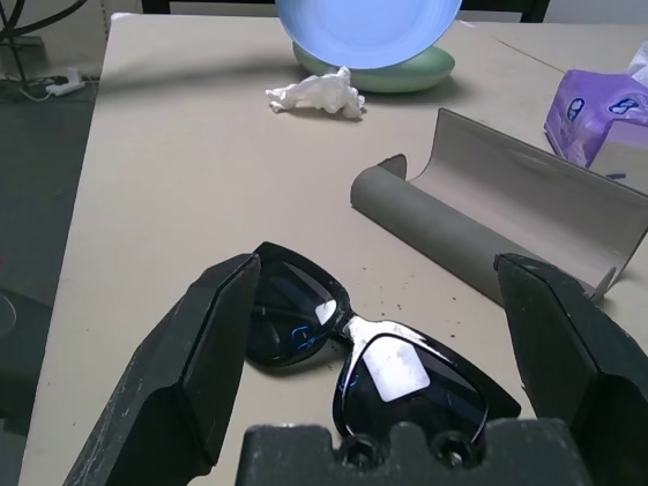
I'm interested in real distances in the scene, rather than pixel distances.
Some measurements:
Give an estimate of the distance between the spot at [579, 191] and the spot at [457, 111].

roughly 21.9 centimetres

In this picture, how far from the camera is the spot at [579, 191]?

roughly 27.2 centimetres

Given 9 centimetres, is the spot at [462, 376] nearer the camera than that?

no

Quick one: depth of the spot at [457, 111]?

roughly 46.3 centimetres

